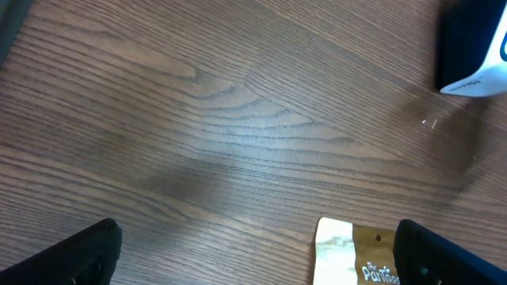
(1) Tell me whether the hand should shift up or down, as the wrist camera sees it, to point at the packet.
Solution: down
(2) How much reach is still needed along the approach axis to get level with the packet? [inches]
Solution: about 4.7 inches
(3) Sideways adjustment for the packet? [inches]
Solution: right: 4.2 inches
